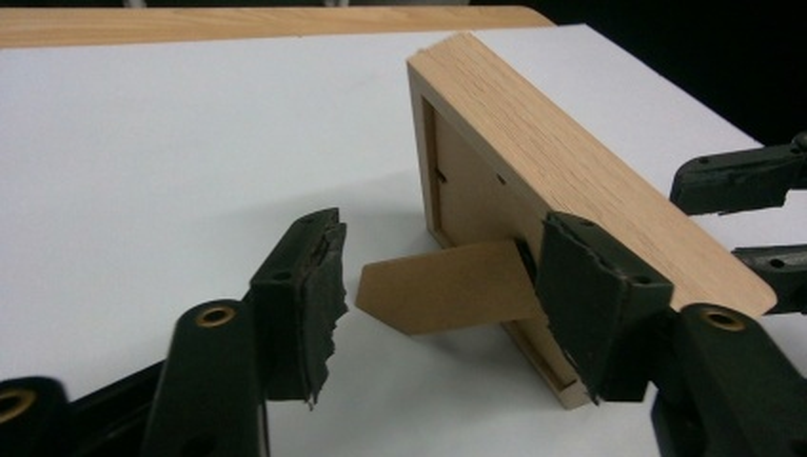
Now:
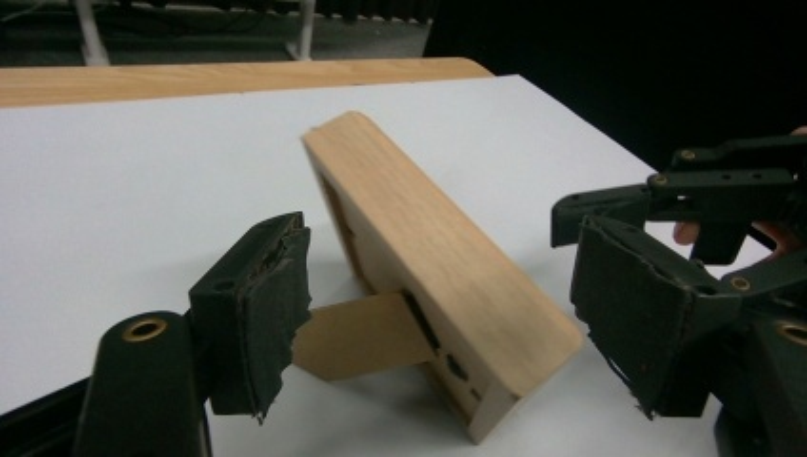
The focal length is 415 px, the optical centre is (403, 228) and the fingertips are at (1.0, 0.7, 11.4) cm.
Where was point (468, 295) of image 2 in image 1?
[626, 237]
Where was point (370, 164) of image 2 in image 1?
[490, 90]
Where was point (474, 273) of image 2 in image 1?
[631, 212]
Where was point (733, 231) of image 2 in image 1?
out of view
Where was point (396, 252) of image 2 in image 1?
[530, 186]
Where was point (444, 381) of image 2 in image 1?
[534, 342]
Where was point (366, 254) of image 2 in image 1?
[457, 201]
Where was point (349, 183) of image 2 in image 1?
[468, 110]
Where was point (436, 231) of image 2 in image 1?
[580, 164]
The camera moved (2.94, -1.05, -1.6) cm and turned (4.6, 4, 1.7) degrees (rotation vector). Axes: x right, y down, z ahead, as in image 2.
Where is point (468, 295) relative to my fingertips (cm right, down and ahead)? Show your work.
Same point in image 1: (626, 237)
Lens distortion: small
With the camera's turn undone = (626, 237) rotated by (-4.6, -4, -1.7) degrees = (591, 264)
Parallax in x = 591 - 468 = 123 px
Pixels from centre = 591 - 403 = 188 px
Depth = (focal length * move right - pixels from centre * move ahead) / parallax = (415 * 2.94 - 188 * (-1.6)) / 123 = (1220.1 - (-300.8)) / 123 = 1520.9 / 123 = 12.4 cm
Right of the camera = (x - centre x) * depth / focal length = (468 - 403) * 12.4 / 415 = 1.9 cm
Down from the camera = (y - centre y) * depth / focal length = (295 - 228) * 12.4 / 415 = 2.0 cm
From the fingertips = (right, down, depth) - fingertips = (1.9, 2.0, 12.4) - (1.0, 0.7, 11.4) = (0.9, 1.3, 1.0) cm
Between the fingers? maybe
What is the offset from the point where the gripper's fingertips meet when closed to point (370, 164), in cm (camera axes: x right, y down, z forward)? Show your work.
Same point in image 1: (490, 90)
Lens distortion: small
With the camera's turn undone = (490, 90) rotated by (-4.6, -4, -1.7) degrees = (455, 125)
Parallax in x = 455 - 370 = 85 px
Pixels from centre = 455 - 403 = 52 px
Depth = (focal length * move right - pixels from centre * move ahead) / parallax = (415 * 2.94 - 52 * (-1.6)) / 85 = (1220.1 - (-83.2)) / 85 = 1303.3 / 85 = 15.3 cm
Right of the camera = (x - centre x) * depth / focal length = (370 - 403) * 15.3 / 415 = -1.2 cm
Down from the camera = (y - centre y) * depth / focal length = (164 - 228) * 15.3 / 415 = -2.4 cm
From the fingertips = (right, down, depth) - fingertips = (-1.2, -2.4, 15.3) - (1.0, 0.7, 11.4) = (-2.2, -3.1, 3.9) cm
Between the fingers? no
